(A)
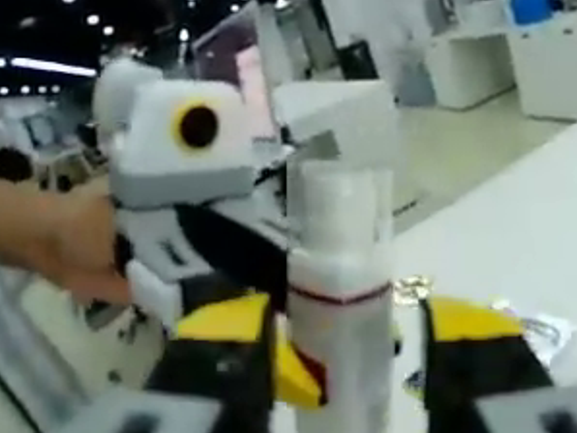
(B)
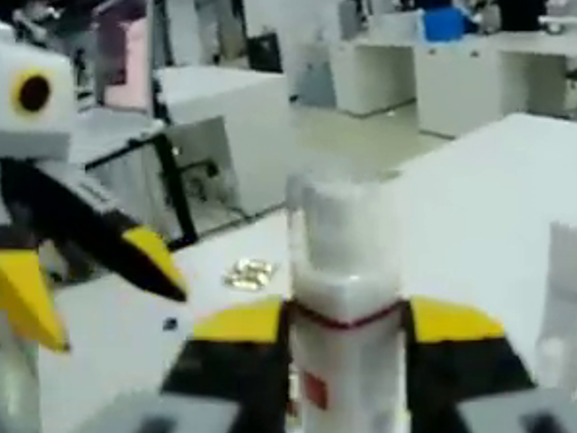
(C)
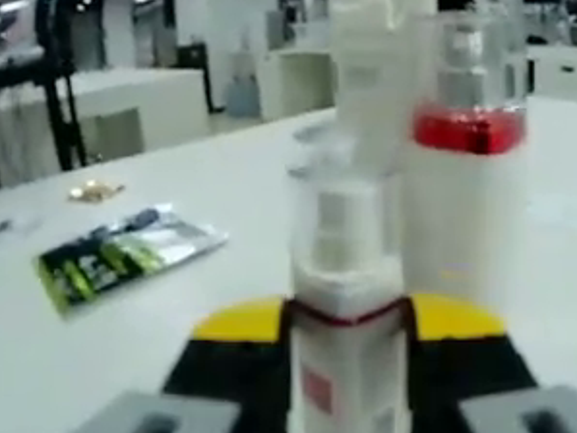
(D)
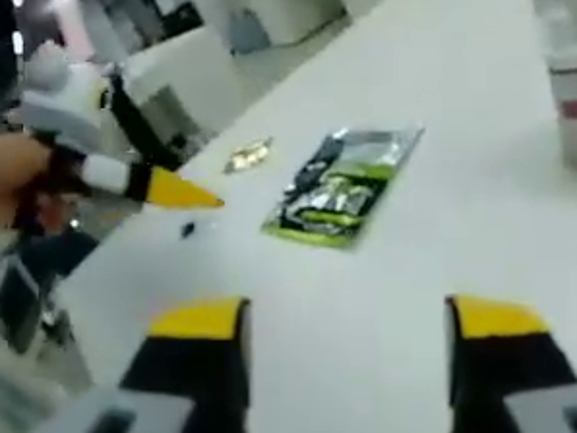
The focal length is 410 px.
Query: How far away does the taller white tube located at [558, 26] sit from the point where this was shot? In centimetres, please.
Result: about 18.1cm
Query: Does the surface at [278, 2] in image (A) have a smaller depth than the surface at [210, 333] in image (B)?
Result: no
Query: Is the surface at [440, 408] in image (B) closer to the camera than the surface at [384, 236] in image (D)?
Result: yes
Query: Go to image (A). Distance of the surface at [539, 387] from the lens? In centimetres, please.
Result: about 6.8cm
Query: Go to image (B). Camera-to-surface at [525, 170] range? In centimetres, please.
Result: about 66.7cm
